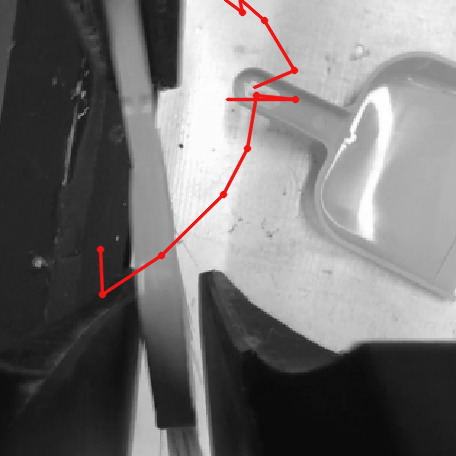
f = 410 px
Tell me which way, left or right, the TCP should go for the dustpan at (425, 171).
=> Right.
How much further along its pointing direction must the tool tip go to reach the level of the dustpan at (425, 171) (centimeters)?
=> 13.8 centimeters.
